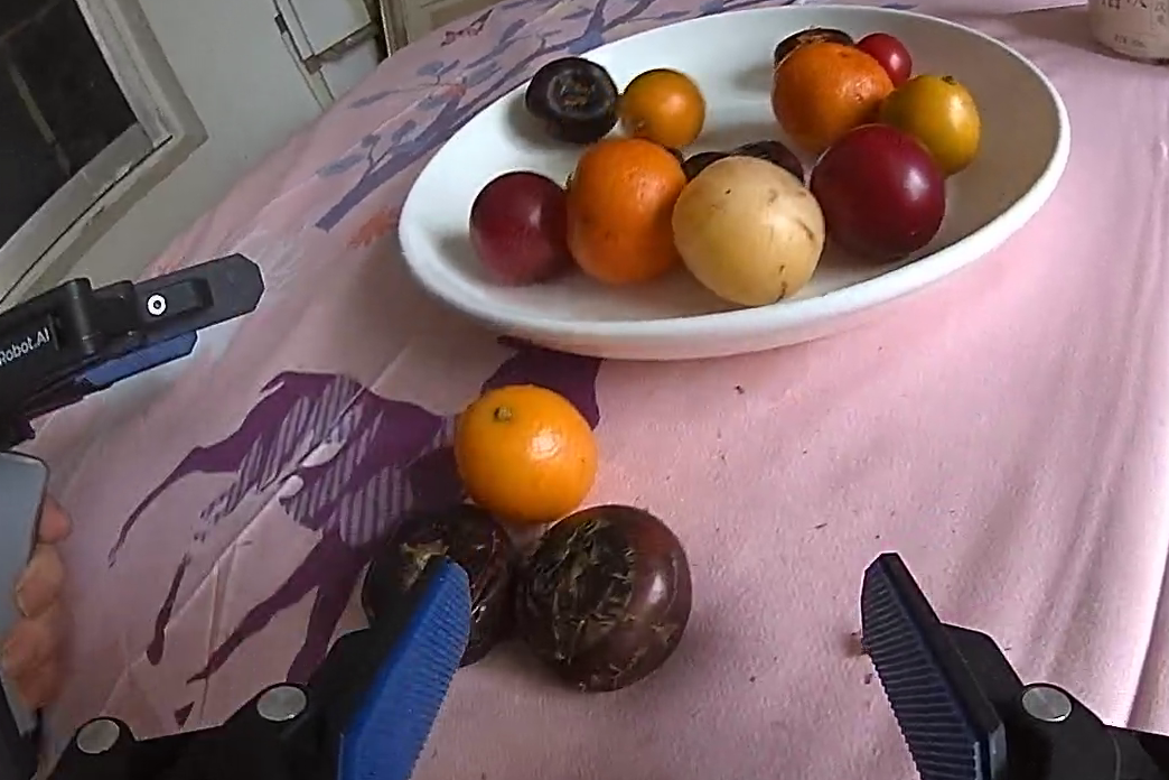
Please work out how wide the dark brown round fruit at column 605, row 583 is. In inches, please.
1.5 inches

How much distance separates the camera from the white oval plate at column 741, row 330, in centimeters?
15.8 centimeters

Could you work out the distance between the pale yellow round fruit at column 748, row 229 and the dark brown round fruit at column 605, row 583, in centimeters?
9.8 centimeters

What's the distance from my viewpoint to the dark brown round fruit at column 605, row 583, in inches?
5.3 inches

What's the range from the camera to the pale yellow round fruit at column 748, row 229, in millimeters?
178 millimeters

